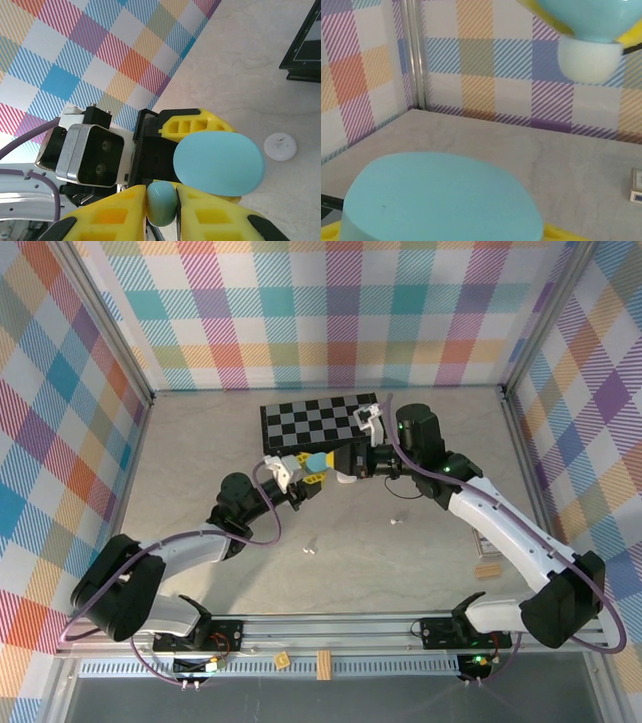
Tell me how far into the scene pixel column 576, row 119 sits, measured from the camera. Roughly is fine.
=> 75 cm.
As seen in the photo, which lies farther from the camera: pixel column 624, row 29 or pixel column 572, row 146?
=> The farther one is pixel column 572, row 146.
Please compute the straight-line distance between pixel column 408, row 171 and pixel column 624, row 29. Roughly is fine.
=> I'd say 5 cm.
Looking at this photo, would you say pixel column 408, row 171 is nearer to the camera than pixel column 393, row 130? Return a boolean.
=> True
I want to know how far pixel column 367, row 38 is from the camera. Roughly is fine.
=> It's 71 cm away.
How distant is pixel column 365, row 81 from pixel column 576, row 119? Roughly is fine.
=> Close to 46 cm.
Give the depth of pixel column 365, row 81 relative to the camera. Roughly is fine.
=> Roughly 72 cm from the viewpoint.
